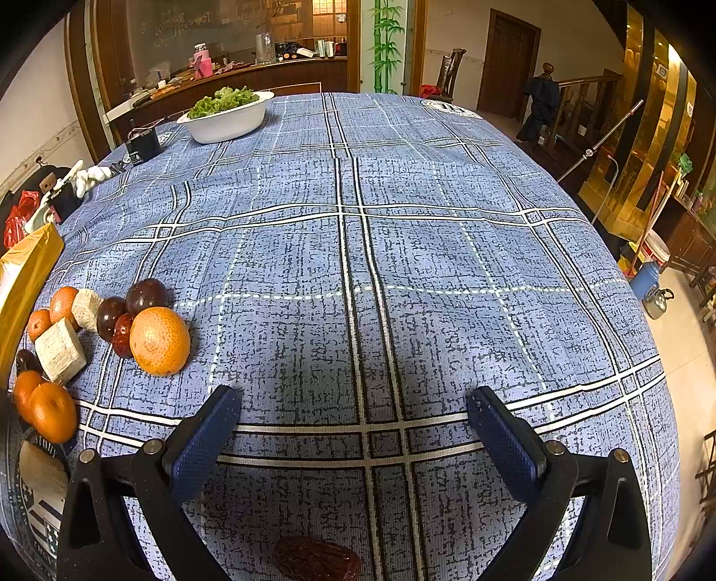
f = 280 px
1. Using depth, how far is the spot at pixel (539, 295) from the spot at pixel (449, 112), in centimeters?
42.3 centimeters
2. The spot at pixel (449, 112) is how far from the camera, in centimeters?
37.9 centimeters
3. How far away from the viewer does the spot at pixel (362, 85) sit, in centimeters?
85.9 centimeters
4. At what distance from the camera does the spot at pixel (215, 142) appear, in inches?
11.9 inches
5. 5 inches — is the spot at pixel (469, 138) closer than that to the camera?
No
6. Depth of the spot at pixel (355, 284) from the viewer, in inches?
5.8 inches
